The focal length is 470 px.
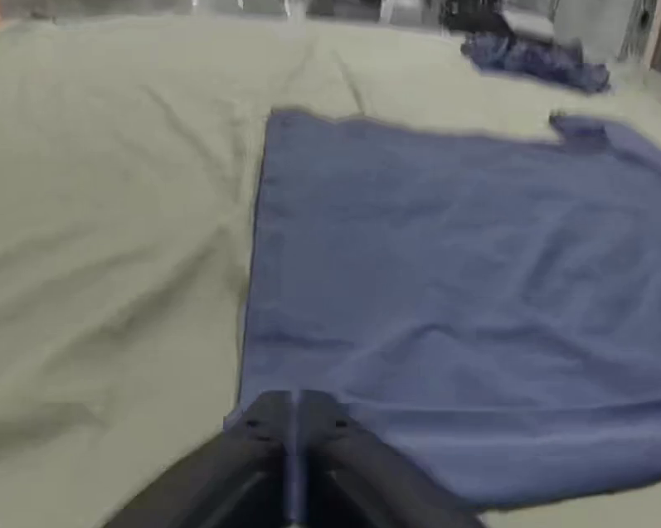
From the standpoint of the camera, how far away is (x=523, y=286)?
0.34 m

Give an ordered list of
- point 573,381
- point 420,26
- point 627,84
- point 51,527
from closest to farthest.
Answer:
point 51,527 → point 573,381 → point 627,84 → point 420,26

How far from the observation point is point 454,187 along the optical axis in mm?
452

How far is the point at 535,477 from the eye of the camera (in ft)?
0.71

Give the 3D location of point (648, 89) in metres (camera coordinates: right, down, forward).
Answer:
(0.814, -0.402, 0.962)

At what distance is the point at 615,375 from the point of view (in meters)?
0.27

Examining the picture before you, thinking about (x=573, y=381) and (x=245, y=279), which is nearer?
(x=573, y=381)

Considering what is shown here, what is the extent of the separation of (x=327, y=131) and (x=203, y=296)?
28.7 centimetres

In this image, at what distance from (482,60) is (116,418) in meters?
0.90

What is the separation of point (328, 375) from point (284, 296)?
6.8 cm

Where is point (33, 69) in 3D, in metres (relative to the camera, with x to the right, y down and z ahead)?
(-0.486, -0.306, 0.621)

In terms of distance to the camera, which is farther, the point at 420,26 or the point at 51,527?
the point at 420,26

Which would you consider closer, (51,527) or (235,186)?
(51,527)

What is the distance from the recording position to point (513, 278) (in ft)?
1.14

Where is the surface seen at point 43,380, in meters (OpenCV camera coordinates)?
(-0.160, 0.072, 0.232)

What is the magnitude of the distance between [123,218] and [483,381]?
29.2cm

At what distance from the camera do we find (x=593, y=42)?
2.79 m

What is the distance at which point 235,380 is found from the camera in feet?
0.85

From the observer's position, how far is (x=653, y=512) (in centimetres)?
20.7

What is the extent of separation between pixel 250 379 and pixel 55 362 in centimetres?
11.6

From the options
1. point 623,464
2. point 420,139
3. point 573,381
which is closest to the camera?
point 623,464

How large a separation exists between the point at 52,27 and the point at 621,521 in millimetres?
1203

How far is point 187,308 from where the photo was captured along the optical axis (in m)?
0.29
